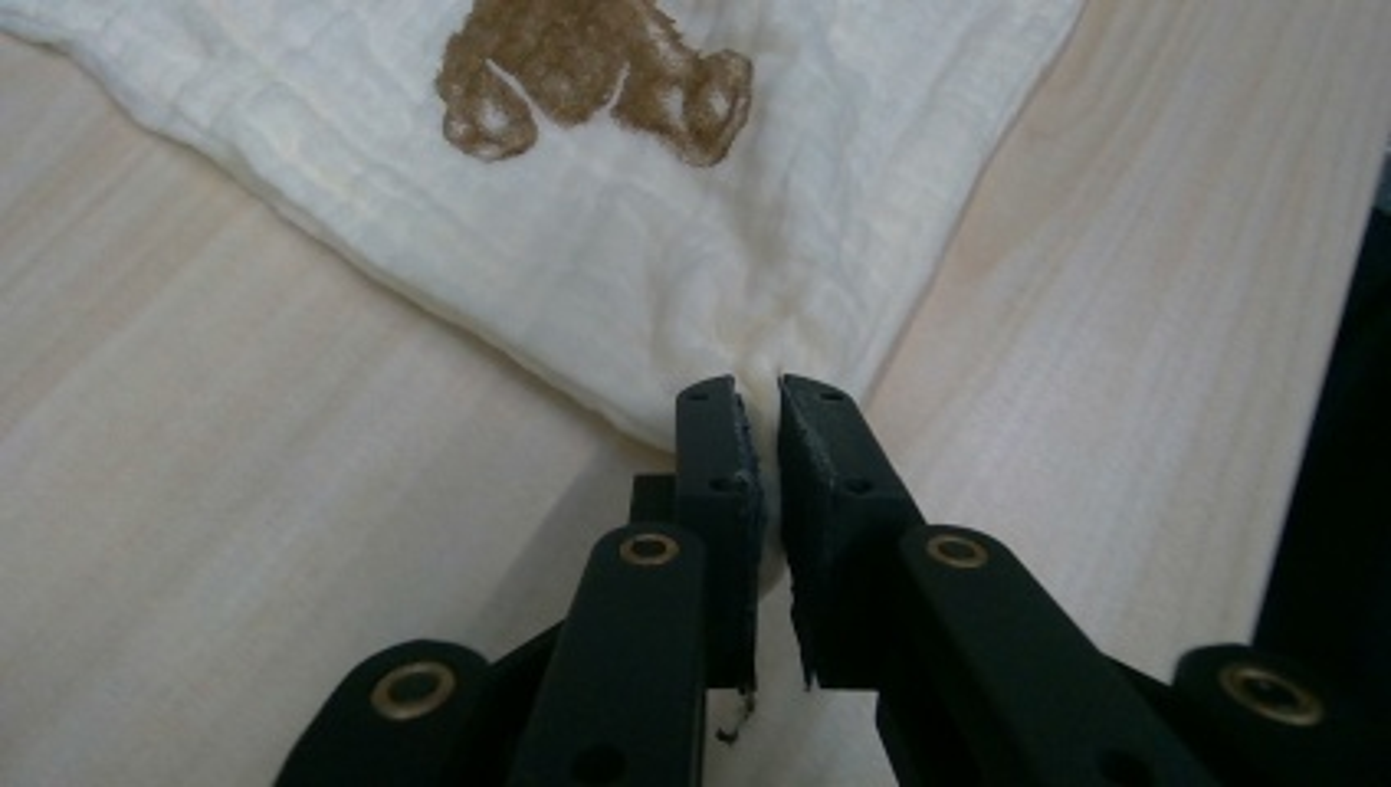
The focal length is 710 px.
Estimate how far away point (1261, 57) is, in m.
0.160
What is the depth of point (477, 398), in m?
0.120
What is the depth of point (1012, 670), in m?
0.053
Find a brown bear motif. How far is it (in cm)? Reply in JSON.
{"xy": [582, 50], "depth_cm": 13.0}
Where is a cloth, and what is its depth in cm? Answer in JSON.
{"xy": [651, 270], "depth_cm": 11.1}
